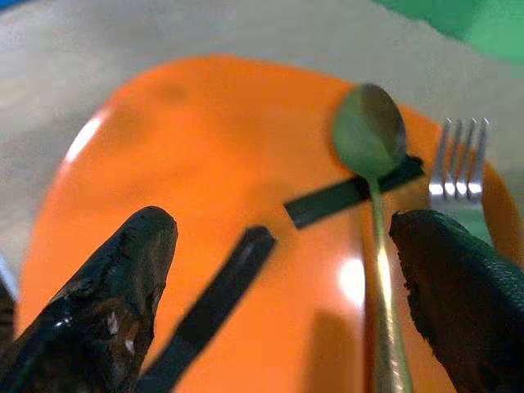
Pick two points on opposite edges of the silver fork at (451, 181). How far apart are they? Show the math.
Real size ≈ 2.5 cm
Edges: (430, 182), (482, 181)
Size in pixels = sqrt((482 - 430)^2 + (182 - 181)^2) = 52 px
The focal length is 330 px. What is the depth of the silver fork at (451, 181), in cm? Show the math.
Depth = focal length * real size / size in pixels = 330 * 2.5 / 52 = 15.9 cm
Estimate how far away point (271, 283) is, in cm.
14.7
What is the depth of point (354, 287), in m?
0.144
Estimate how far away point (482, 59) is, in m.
0.244
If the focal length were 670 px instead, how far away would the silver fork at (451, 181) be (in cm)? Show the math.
Depth = focal length * real size / size in pixels = 670 * 2.5 / 52 = 32.2 cm
